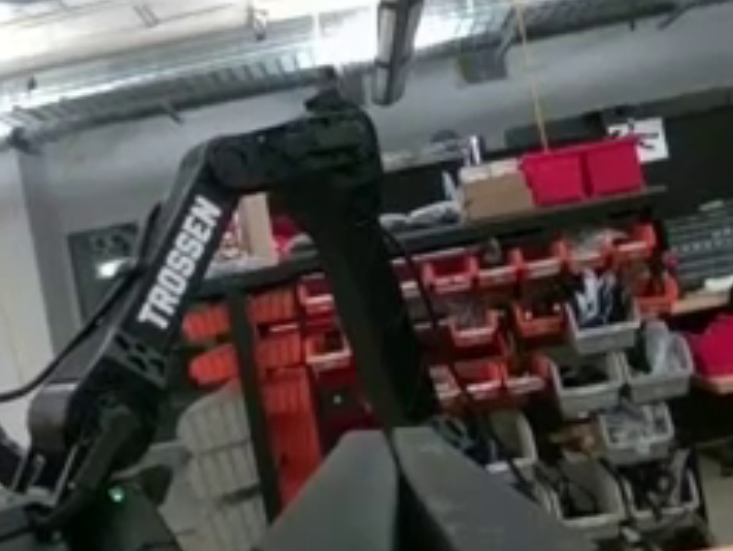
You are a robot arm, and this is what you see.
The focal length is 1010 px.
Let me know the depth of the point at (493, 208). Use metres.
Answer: The point at (493, 208) sits 2.298 metres from the camera.
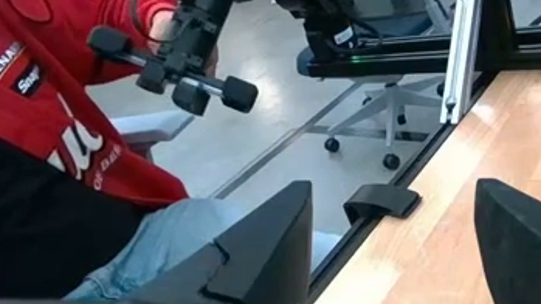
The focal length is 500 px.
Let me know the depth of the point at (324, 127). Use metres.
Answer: The point at (324, 127) sits 2.537 metres from the camera.
